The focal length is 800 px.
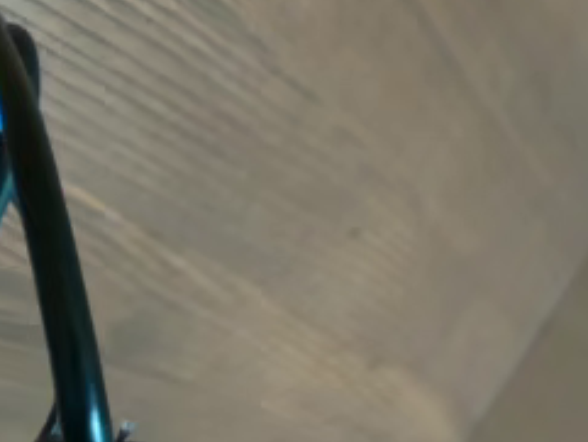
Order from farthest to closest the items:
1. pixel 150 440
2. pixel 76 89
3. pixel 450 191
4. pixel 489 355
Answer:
pixel 489 355 > pixel 450 191 > pixel 150 440 > pixel 76 89

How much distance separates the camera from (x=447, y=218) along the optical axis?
0.659 meters

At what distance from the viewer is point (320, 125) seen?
1.648 ft

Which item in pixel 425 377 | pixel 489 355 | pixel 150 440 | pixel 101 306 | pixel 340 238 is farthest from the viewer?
pixel 489 355

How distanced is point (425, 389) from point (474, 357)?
0.073 m

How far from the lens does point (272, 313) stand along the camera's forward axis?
0.547 m

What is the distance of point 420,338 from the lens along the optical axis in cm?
71.4

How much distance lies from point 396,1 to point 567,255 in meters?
0.437

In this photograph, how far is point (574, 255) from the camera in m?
0.872

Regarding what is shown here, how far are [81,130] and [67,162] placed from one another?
17mm

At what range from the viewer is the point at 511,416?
34.32 inches

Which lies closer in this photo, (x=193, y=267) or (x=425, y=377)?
(x=193, y=267)

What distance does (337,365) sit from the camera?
63.4cm

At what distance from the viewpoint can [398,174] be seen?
0.586 m

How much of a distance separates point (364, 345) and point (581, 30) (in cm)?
30.1

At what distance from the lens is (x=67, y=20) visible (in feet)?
1.121

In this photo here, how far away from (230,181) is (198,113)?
0.055m

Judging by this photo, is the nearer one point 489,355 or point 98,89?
point 98,89

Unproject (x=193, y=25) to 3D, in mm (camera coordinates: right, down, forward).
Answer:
(-50, -98, 396)

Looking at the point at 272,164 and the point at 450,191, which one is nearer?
the point at 272,164

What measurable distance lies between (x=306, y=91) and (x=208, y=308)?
144 mm

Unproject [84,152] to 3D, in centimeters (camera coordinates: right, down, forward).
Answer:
(-10.2, -3.3, 37.8)

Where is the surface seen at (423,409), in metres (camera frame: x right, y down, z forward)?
(0.112, 0.170, 0.772)
